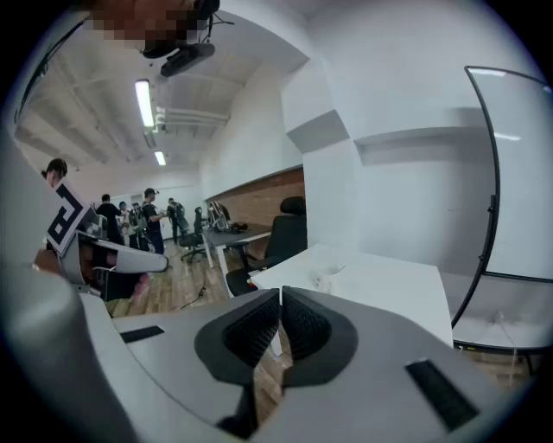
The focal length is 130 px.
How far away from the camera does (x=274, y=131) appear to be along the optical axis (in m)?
1.329

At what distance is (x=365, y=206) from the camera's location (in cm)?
71.0

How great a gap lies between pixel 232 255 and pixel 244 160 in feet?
6.452

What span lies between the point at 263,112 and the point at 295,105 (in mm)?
1052

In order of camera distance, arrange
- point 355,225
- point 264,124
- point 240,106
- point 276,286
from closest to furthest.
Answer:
point 276,286, point 355,225, point 264,124, point 240,106

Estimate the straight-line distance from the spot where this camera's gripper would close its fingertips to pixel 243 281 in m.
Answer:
1.015

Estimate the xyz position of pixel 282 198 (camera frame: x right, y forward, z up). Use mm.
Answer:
(70, 1518, 252)

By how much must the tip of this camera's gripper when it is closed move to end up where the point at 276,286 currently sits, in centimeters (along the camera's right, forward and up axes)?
(0.3, 40.5, -22.8)

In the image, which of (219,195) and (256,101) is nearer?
(256,101)

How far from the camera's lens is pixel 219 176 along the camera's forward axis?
2.852m

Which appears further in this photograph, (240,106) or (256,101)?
(240,106)

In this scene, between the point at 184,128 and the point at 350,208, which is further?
the point at 184,128

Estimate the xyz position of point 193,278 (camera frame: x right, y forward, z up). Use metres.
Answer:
(-1.387, 1.857, -0.973)

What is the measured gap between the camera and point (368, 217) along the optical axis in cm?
73.8

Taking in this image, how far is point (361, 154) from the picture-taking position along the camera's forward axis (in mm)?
699

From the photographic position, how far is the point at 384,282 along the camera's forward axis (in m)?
0.422

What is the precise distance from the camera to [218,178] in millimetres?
2943

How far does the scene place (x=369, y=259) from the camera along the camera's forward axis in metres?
0.623

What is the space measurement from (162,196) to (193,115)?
11.553 feet

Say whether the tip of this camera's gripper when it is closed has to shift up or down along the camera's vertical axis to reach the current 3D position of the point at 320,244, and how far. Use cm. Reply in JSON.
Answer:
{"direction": "down", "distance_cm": 12.4}

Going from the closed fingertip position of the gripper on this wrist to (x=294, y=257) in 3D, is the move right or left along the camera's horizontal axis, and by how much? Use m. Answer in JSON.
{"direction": "right", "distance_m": 0.111}

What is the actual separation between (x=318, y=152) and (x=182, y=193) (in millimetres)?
5269

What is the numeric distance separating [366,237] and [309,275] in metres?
0.488

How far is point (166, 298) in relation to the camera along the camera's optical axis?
1.300m

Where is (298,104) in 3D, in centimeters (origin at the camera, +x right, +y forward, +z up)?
(14.0, 67.9, 75.5)

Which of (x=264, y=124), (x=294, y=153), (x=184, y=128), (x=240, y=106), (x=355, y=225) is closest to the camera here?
(x=355, y=225)

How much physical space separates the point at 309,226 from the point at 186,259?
2955 mm
